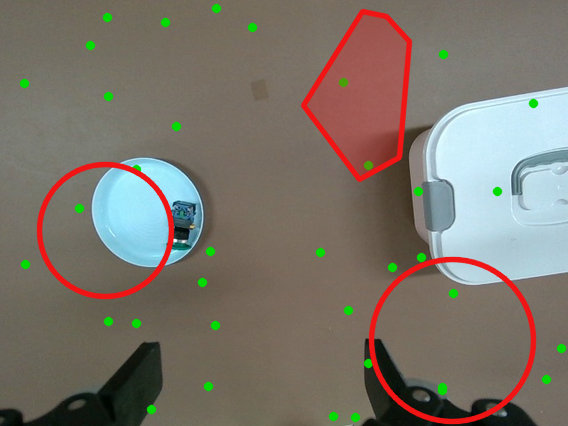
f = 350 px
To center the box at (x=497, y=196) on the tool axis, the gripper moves 0.28 m to the right and 0.06 m up.
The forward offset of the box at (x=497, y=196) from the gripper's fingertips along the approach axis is 0.27 m.
